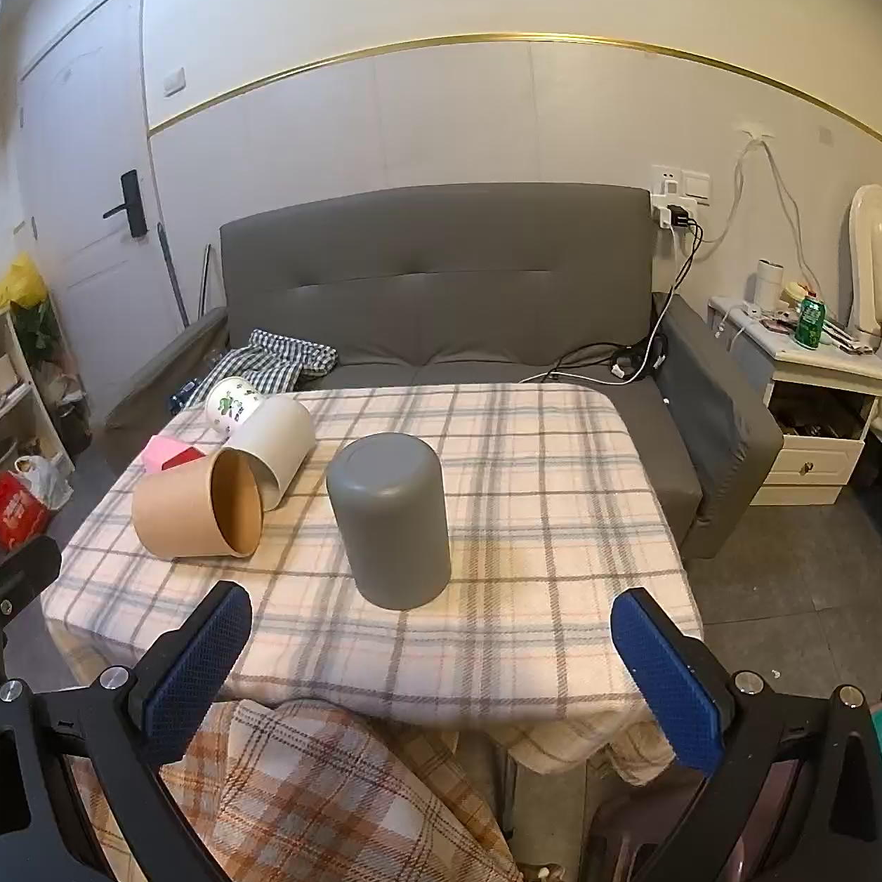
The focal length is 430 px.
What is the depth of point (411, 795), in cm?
16.0
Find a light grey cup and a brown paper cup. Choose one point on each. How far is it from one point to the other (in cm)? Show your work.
Light grey cup: pixel (384, 479), depth ~ 23.3 cm
Brown paper cup: pixel (201, 508), depth ~ 27.9 cm
Gap across the image ~ 14.3 cm
Depth gap = 27.9 - 23.3 = 4.6 cm
Distance = sqrt(gap across the image**2 + depth gap**2) = sqrt(14.3**2 + 4.6**2) = 15.0 cm
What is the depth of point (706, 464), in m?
0.65
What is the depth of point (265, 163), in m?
0.95
